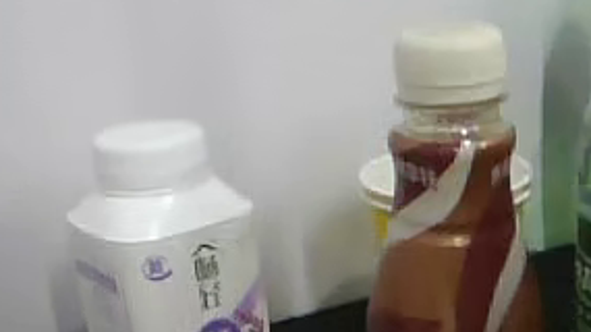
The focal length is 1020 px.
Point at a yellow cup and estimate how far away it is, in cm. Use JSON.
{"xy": [378, 173], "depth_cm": 43.6}
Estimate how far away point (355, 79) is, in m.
0.484
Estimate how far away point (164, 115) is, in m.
0.443
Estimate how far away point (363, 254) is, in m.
0.514
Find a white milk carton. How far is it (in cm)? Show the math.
Location: (160, 241)
Endpoints: (83, 312), (260, 286)
Apparent size = sqrt((260 - 83)^2 + (312 - 286)^2) = 179 px
Real size ≈ 6.7 cm
Depth = focal length * real size / apparent size = 1020 * 6.7 / 179 = 38.2 cm
